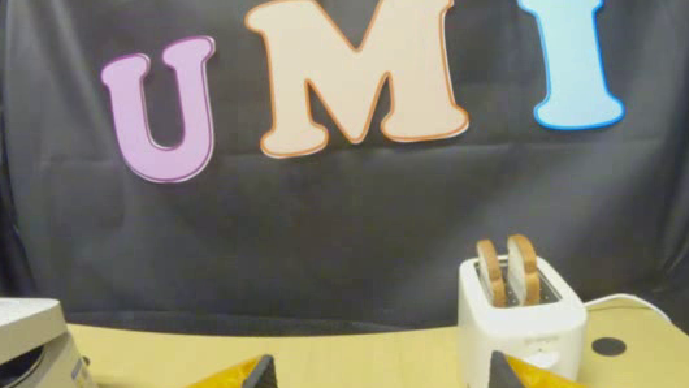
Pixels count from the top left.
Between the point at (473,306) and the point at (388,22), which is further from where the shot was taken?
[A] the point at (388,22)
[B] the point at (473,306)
A
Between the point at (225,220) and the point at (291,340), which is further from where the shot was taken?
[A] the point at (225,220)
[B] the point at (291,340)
A
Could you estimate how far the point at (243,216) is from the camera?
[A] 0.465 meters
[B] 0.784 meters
B
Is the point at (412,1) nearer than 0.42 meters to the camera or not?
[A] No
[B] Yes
A
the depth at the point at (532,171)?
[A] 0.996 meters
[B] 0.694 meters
B
